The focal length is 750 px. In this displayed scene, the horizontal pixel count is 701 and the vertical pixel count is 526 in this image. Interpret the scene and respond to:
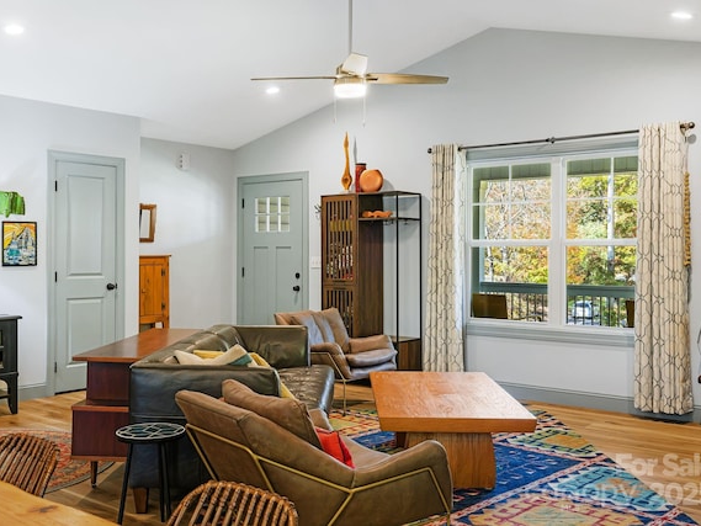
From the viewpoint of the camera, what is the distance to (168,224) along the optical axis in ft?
27.1

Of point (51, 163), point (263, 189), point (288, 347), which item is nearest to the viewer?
point (288, 347)

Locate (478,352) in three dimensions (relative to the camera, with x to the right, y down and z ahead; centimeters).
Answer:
(121, 85, 707)

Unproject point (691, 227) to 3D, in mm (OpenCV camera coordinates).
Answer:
(2654, -278, 5823)

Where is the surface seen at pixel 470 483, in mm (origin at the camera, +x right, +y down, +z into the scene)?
(660, 1217, 4131)

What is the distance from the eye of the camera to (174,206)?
27.3 ft

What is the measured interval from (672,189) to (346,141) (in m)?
3.10

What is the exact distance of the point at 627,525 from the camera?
358cm

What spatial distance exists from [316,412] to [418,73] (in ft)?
14.9

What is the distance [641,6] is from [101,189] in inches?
193

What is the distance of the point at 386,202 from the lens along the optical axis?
7.66 meters

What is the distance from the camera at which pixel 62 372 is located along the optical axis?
6825mm

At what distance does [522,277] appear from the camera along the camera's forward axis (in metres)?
6.92

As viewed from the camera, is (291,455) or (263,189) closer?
(291,455)

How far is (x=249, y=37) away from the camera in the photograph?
6119 millimetres

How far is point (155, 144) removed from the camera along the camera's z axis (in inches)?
322

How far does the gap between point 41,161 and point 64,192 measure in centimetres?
35

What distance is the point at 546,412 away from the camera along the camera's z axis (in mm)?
6215

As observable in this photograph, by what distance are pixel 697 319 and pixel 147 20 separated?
15.6ft

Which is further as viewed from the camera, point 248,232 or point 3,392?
point 248,232

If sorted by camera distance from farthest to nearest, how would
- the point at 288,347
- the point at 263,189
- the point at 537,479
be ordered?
the point at 263,189, the point at 288,347, the point at 537,479

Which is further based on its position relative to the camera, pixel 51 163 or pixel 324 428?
pixel 51 163

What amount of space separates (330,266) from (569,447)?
10.6 feet
